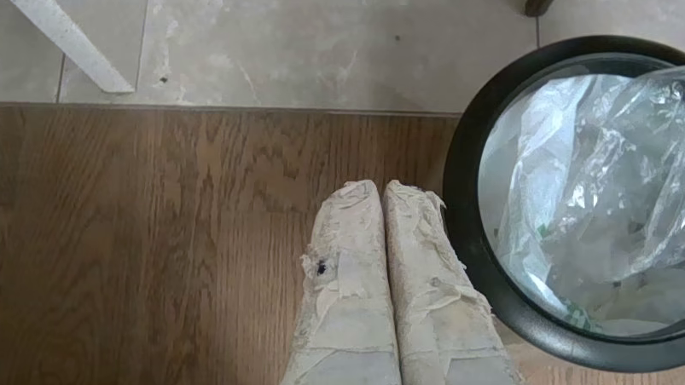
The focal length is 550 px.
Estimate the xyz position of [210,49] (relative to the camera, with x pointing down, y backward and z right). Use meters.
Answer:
(-0.184, -0.721, -0.172)

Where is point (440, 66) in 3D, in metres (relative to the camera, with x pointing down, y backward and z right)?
(-0.159, -0.715, 0.124)

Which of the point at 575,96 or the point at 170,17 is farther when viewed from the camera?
the point at 170,17

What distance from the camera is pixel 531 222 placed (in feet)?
1.110

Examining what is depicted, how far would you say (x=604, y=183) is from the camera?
13.84 inches

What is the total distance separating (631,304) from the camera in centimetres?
35.4

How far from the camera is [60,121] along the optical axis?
700 millimetres

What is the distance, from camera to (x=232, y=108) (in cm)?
70.1

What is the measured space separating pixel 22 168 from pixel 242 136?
0.922 feet

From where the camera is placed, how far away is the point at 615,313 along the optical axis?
1.155 ft

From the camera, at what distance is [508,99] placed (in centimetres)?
34.1

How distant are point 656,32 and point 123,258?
28.79 inches

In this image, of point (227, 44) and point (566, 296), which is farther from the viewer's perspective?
point (227, 44)

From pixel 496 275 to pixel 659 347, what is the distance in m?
0.114

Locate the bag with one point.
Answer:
(616, 178)

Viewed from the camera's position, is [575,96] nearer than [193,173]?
Yes

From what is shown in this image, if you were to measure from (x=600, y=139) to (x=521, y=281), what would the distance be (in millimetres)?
106

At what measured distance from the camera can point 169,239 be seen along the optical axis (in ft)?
2.166
